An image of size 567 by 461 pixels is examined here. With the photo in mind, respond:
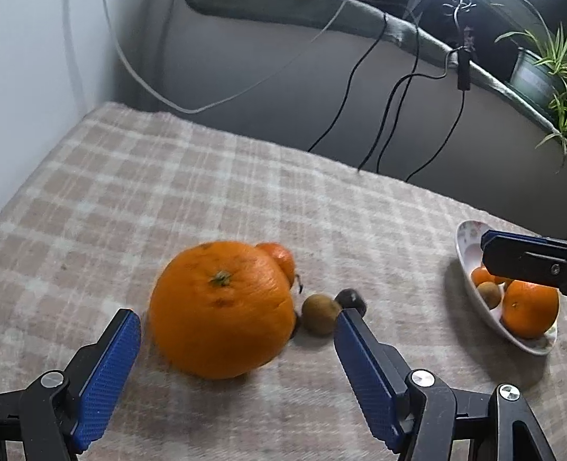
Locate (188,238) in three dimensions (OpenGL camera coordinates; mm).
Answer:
(-69, -6, -231)

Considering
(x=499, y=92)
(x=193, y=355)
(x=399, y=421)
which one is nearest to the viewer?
(x=399, y=421)

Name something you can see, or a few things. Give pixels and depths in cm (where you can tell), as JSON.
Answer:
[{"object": "large orange", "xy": [221, 308], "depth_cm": 13.8}, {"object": "small tangerine", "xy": [279, 259]}, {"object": "dark fruit", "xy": [351, 300], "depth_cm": 21.9}, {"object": "brown kiwi", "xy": [319, 313], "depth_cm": 20.2}, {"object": "plate", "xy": [467, 247], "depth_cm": 32.6}]

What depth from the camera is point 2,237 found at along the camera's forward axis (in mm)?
165

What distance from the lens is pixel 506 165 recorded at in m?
0.56

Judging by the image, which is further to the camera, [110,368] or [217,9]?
[217,9]

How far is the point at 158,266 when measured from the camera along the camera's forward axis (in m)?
0.20

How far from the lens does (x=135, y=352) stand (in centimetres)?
10.1

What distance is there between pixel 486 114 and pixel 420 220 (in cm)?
31.8

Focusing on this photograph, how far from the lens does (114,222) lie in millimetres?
216

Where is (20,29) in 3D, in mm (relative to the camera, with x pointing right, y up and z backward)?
(-175, 142, -136)

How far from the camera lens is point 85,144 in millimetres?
260

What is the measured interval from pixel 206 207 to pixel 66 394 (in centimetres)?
20.9

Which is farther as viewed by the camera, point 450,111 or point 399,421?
point 450,111

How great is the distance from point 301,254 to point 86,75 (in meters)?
0.29

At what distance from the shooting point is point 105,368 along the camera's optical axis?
76mm

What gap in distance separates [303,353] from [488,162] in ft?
1.93

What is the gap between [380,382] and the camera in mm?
79
